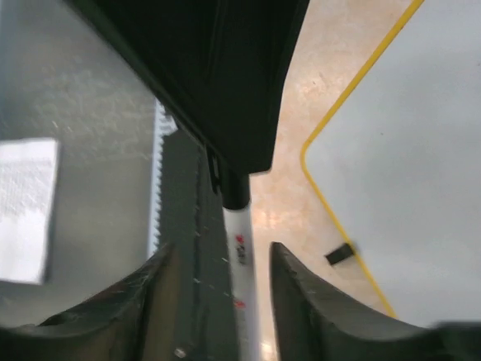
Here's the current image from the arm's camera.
> Please say distance from gripper finger tip until the marker at column 242, row 273.
1.3 cm
